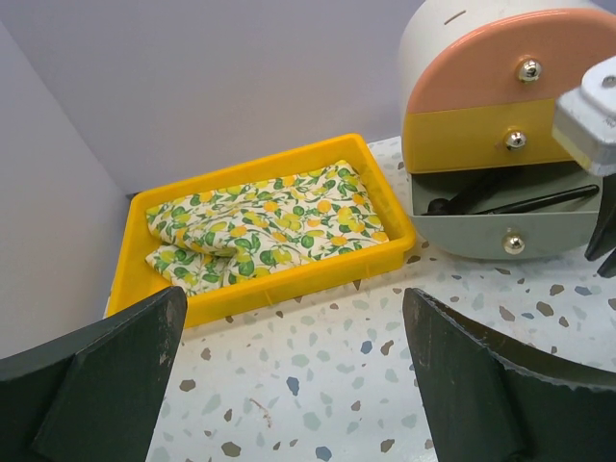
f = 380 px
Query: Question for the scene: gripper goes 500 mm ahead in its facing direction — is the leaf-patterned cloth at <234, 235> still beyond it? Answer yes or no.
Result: No
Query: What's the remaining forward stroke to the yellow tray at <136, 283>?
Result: 204 mm
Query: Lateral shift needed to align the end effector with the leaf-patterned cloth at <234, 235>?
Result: 90 mm left
